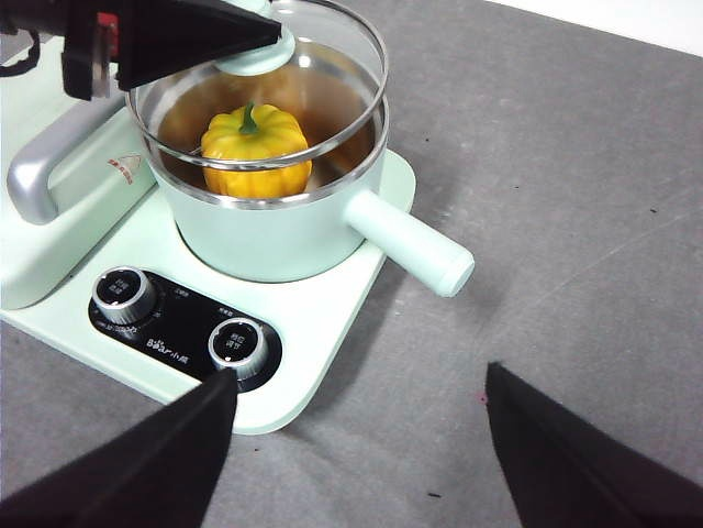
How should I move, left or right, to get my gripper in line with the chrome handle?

left

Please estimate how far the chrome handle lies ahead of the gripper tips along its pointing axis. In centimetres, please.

20.1

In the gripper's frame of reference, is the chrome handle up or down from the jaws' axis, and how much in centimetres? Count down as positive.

-1.7

